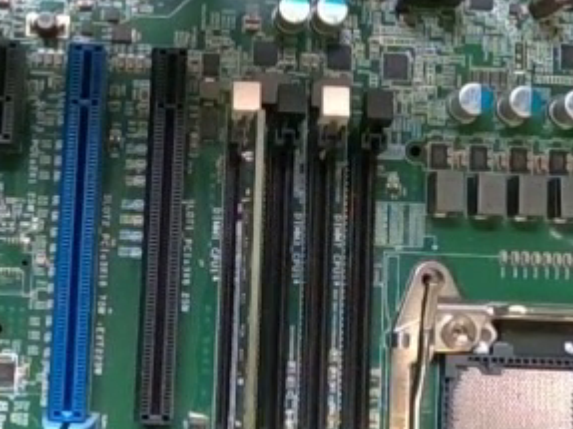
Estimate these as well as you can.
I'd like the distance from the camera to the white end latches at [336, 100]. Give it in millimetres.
around 184 millimetres

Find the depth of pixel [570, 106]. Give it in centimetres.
around 20.5 centimetres

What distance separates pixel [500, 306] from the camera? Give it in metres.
around 0.203 metres

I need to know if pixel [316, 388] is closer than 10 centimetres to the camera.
no

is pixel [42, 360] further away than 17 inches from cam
no

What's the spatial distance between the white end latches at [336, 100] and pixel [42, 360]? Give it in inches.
around 3.7 inches

